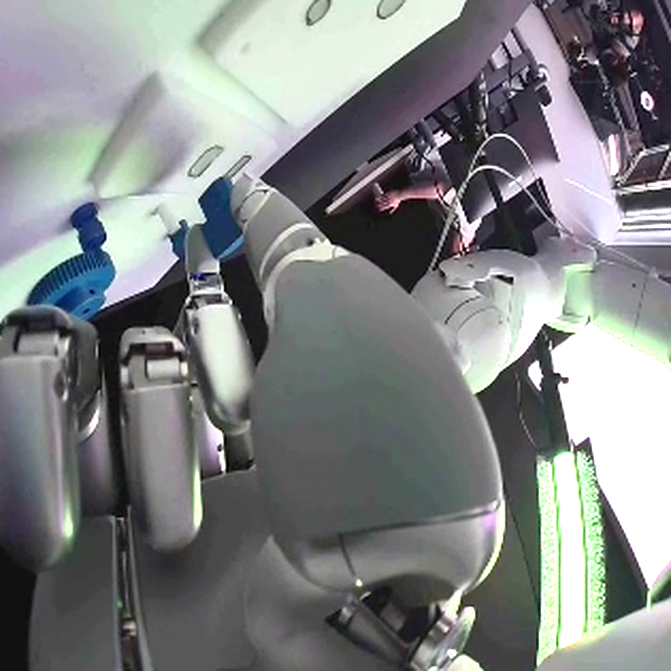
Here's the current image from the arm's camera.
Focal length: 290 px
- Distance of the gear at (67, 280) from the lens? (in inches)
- Roughly 4.4 inches.
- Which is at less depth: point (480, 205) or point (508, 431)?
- Point (480, 205).
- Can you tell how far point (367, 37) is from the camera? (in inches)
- Roughly 4.9 inches.
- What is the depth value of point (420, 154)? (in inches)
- Roughly 52.7 inches.
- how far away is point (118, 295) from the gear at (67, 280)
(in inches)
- Roughly 5.2 inches.
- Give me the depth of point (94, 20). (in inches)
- Roughly 1.4 inches.
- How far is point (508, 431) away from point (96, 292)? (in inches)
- Roughly 91.2 inches.
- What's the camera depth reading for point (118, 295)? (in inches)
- Roughly 8.9 inches.
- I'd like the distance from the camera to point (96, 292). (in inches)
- Roughly 5.4 inches.
